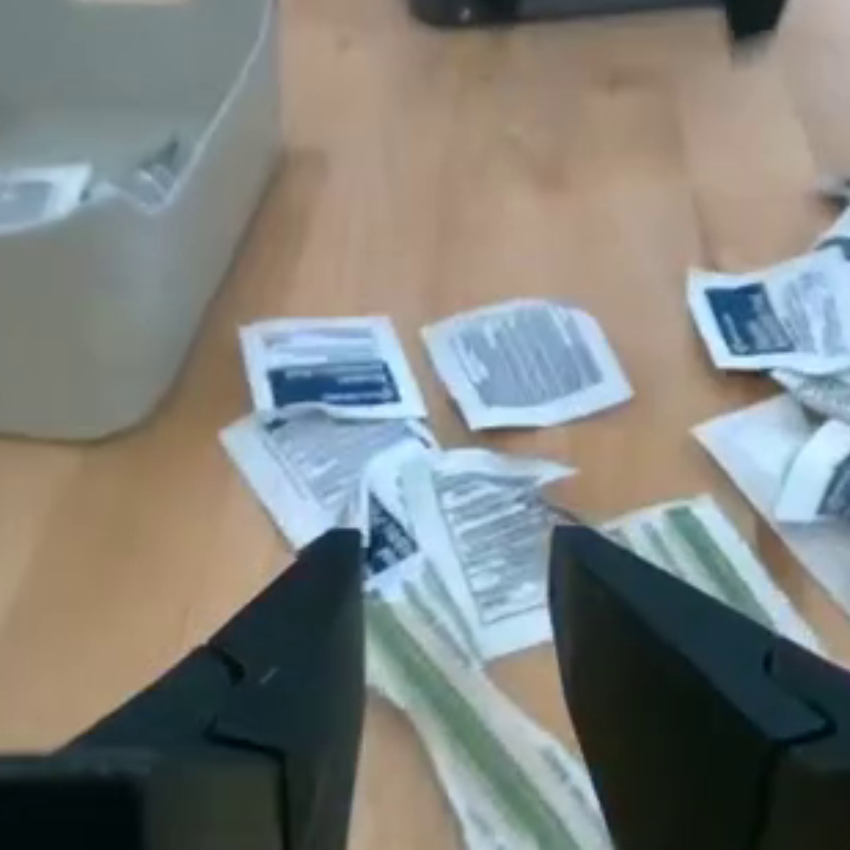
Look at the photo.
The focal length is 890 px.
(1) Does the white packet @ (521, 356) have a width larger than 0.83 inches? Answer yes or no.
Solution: Yes.
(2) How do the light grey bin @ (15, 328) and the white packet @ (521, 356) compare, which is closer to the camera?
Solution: The light grey bin is the nearer one.
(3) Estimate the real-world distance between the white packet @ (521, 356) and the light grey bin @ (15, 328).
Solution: Roughly 5.7 inches in a straight line.
